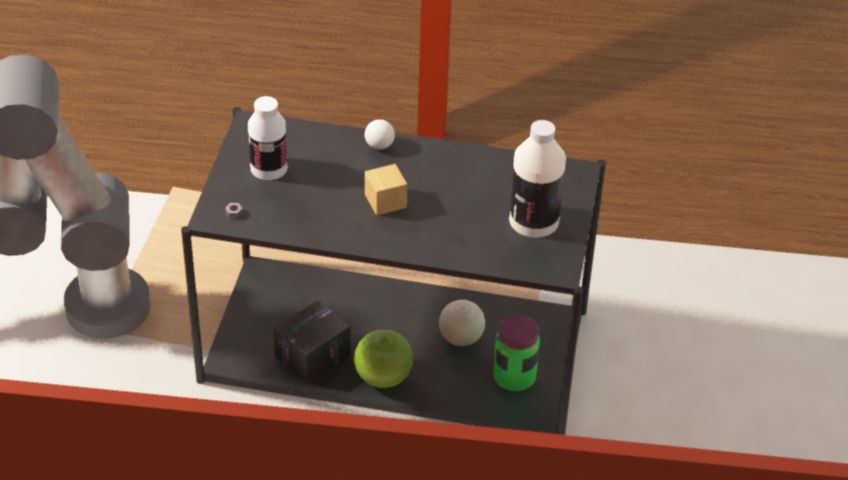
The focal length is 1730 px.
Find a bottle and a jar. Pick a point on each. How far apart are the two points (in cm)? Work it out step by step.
Bottle: pixel (267, 140), depth ≈ 228.9 cm
Jar: pixel (516, 353), depth ≈ 239.7 cm
Difference in the image plane ≈ 44.3 cm
Depth difference = 239.7 - 228.9 = 10.8 cm
Total distance = √(difference in the image plane² + depth difference²) = √(44.3² + 10.8²) = 45.6 cm
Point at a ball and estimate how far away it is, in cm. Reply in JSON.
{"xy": [379, 134], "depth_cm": 236.0}
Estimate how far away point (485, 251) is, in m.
2.248
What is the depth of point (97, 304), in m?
2.510
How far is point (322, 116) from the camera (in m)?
4.321
